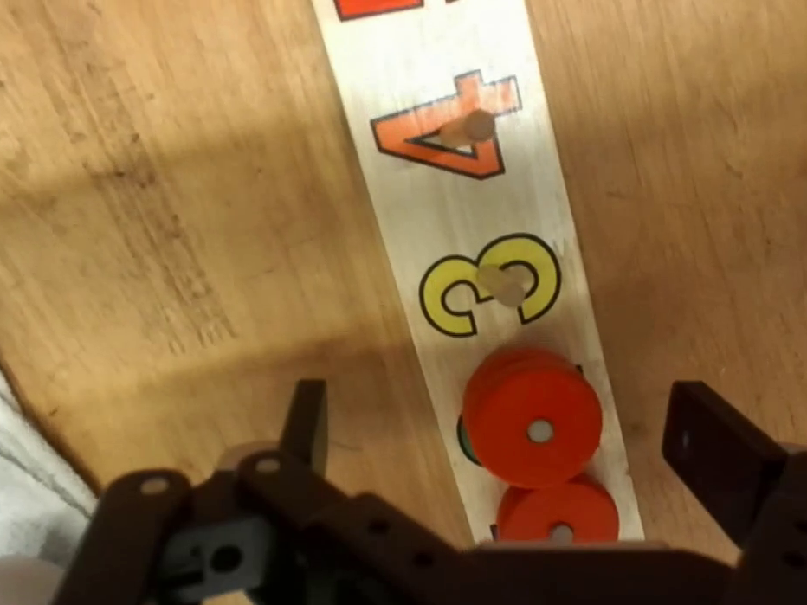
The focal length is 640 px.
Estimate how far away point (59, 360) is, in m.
0.201
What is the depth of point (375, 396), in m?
0.205
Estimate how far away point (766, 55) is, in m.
0.181
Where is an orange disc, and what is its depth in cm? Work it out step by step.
Pixel: (567, 513)
Endpoints: (498, 513), (616, 508)
Span in pixels = sqrt((616 - 498)**2 + (513 - 508)**2) = 118 px
Real span ~ 3.5 cm
Distance from the camera = focal length * real span / span in pixels = 640 * 3.5 / 118 = 19.0 cm
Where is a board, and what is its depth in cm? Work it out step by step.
Pixel: (432, 59)
Endpoints: (397, 287), (578, 246)
Span in pixels = sqrt((578 - 397)**2 + (287 - 246)**2) = 186 px
Real span ~ 5.6 cm
Distance from the camera = focal length * real span / span in pixels = 640 * 5.6 / 186 = 19.3 cm
